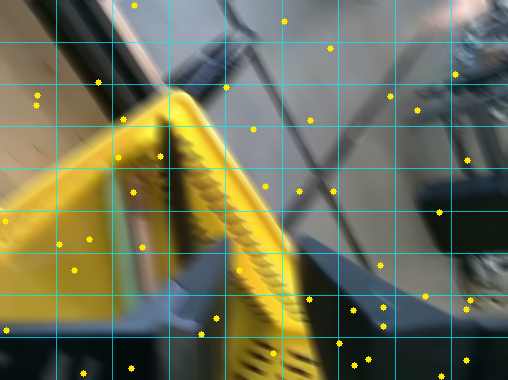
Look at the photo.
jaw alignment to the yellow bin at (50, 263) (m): left by 0.088; down by 0.023
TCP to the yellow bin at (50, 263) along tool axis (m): 0.026
